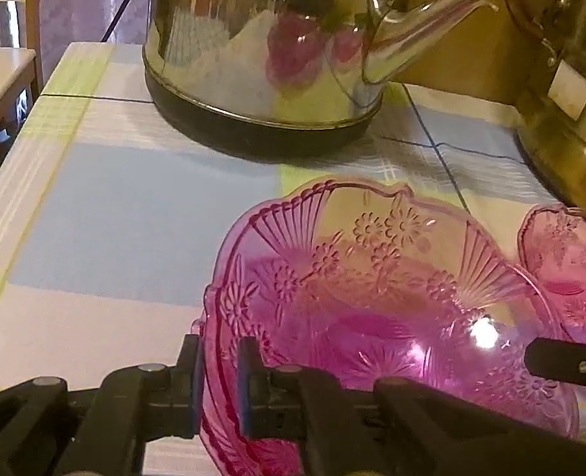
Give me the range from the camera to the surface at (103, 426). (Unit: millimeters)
The surface at (103, 426) lies at roughly 72 millimeters from the camera.
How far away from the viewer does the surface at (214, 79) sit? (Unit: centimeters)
The distance between the lens and the surface at (214, 79) is 35 centimeters.
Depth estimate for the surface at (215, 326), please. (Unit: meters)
The surface at (215, 326) is at a depth of 0.17 meters.
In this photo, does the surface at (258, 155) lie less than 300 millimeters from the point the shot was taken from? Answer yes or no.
No.
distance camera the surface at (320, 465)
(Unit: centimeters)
From the viewpoint of this photo, the surface at (320, 465) is 7 centimeters away.
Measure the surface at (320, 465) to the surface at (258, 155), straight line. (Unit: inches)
The surface at (258, 155) lies at a distance from the surface at (320, 465) of about 13 inches.
